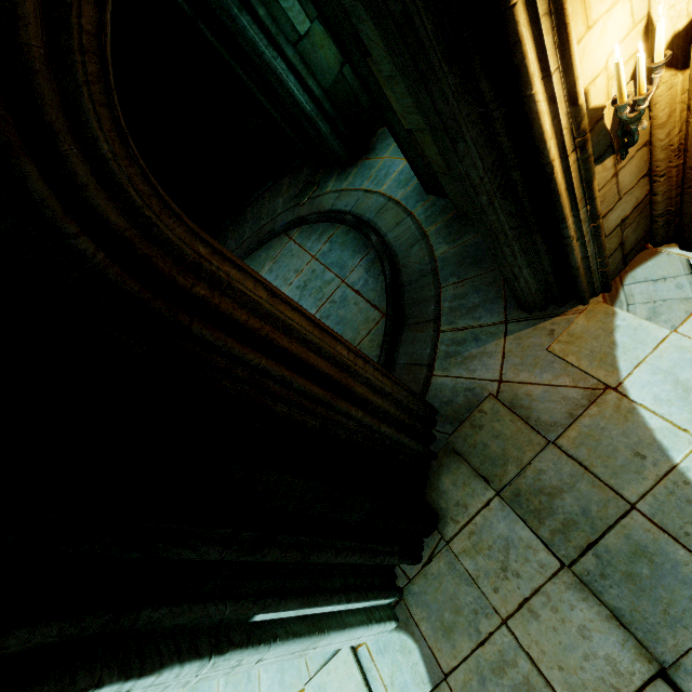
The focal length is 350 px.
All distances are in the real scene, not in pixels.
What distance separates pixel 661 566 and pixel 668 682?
2.53 feet

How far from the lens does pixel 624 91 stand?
2.35m

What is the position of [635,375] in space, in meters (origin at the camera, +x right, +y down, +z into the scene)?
(2.90, 0.30, 3.47)

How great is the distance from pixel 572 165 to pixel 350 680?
17.9ft

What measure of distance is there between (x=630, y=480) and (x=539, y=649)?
1.69 m

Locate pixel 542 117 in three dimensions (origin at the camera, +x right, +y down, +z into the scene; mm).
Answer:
(1354, -1577, 2387)

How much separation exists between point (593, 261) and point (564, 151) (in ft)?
4.69

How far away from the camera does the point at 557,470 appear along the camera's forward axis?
3521 mm

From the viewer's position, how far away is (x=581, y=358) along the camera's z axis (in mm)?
3830

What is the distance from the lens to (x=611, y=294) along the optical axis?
13.0 ft

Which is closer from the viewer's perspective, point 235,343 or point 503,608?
point 235,343

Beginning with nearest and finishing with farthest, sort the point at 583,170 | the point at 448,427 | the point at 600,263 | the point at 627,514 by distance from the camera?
the point at 583,170 < the point at 627,514 < the point at 600,263 < the point at 448,427

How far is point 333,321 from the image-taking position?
22.6ft

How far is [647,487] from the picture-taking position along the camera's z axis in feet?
9.99

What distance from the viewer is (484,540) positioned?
362cm

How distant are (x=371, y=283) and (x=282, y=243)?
422 cm

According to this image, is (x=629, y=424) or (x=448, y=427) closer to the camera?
(x=629, y=424)

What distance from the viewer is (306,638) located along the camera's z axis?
2785 mm

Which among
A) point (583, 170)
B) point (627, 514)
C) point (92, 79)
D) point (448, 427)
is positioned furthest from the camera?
point (448, 427)

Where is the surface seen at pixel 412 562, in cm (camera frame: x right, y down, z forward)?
(73, 238, 379)

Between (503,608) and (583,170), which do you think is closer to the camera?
(583,170)

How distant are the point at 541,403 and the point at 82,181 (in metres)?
4.36

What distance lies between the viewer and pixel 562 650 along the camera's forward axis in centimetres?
294
